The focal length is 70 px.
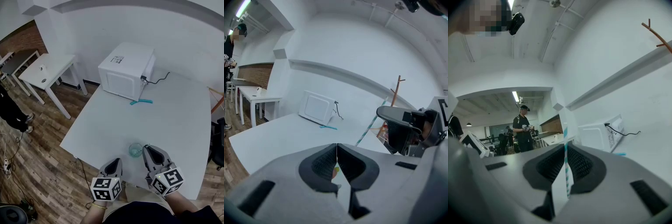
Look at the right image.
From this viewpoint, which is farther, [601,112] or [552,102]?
[552,102]

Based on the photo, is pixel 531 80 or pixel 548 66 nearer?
pixel 531 80

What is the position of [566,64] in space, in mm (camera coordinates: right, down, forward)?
(151, -1163, 1401)

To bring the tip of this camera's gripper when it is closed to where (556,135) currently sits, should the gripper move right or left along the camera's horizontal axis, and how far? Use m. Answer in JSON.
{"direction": "left", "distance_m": 0.077}

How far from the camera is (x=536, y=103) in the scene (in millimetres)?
5223

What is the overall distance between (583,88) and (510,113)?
21.923ft

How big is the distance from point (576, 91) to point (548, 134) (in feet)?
7.384

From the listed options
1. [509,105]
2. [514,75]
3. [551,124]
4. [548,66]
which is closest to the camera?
[514,75]

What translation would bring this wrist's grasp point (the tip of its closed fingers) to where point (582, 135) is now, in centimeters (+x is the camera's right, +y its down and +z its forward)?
(21.0, 17.9, 48.6)

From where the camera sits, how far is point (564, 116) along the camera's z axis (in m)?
1.767

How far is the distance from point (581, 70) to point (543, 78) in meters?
1.139

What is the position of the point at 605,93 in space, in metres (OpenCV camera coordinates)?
(0.694, -0.279, 0.855)

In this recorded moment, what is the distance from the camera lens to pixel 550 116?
3.177 m

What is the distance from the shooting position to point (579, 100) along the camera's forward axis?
55.57 inches

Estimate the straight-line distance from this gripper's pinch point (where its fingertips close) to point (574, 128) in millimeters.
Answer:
1619

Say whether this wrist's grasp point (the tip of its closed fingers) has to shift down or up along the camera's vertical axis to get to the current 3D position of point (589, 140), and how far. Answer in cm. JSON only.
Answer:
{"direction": "down", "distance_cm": 19.2}

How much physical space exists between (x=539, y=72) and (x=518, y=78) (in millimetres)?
621

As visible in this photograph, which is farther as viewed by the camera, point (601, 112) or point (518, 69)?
point (518, 69)

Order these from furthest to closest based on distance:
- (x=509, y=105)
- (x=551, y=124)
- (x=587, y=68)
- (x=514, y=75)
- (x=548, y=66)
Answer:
(x=509, y=105) → (x=551, y=124) → (x=548, y=66) → (x=514, y=75) → (x=587, y=68)

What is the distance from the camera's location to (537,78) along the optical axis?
169.6cm

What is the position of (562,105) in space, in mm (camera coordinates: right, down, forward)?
(62, -165, 1706)

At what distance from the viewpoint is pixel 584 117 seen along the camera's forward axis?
1.326 meters

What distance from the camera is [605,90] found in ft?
2.818

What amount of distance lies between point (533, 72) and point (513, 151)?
4432mm

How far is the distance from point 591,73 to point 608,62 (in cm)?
31.3

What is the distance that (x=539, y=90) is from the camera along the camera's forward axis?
1.852 metres

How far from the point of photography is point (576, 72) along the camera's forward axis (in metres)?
1.164
